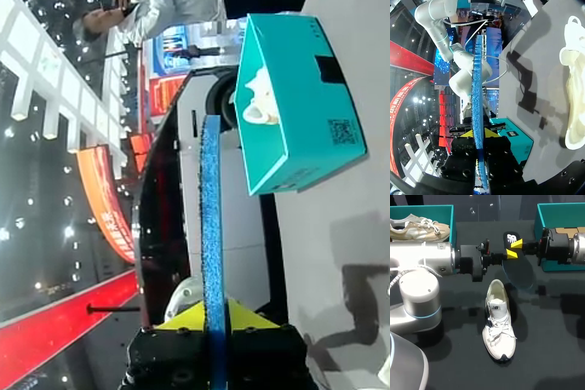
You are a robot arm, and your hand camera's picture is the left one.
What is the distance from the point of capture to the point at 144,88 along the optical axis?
22.717ft

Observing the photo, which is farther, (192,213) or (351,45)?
(192,213)

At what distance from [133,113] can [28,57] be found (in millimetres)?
3509

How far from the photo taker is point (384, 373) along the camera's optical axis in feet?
0.485

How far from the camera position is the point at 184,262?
8.688ft

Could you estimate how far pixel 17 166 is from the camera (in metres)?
4.841

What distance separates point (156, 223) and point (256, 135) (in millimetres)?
2123

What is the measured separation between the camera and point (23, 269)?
4.691 metres

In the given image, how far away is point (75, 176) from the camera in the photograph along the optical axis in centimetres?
643.2

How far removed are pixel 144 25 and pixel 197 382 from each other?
1477mm

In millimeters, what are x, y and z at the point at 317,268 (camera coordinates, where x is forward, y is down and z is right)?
(586, 187, 314)

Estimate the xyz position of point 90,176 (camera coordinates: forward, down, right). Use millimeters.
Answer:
(6237, -506, -2703)

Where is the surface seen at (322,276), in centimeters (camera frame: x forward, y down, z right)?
(55.6, 20.1, 31.4)

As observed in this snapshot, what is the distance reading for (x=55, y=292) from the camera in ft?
17.482

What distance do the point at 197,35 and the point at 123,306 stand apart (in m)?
7.449

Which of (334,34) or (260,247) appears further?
(260,247)

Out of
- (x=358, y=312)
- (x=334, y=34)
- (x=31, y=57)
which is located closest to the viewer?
(x=334, y=34)

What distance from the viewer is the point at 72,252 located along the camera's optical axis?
239.76 inches

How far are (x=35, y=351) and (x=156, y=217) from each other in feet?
14.883

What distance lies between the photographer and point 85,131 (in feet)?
22.519

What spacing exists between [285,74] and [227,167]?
2.372 m

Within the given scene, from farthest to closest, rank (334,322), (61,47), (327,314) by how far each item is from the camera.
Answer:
(61,47), (327,314), (334,322)

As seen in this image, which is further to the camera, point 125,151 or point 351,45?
point 125,151
